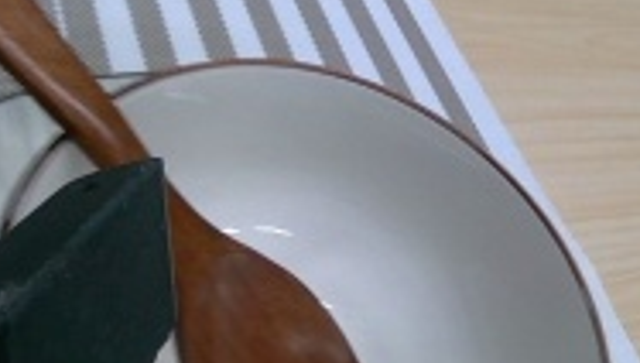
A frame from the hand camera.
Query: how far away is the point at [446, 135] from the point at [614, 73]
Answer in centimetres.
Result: 22.7cm
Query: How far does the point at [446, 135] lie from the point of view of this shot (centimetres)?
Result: 17.7cm
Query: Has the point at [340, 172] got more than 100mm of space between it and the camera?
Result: yes
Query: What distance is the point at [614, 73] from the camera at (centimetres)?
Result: 36.4cm
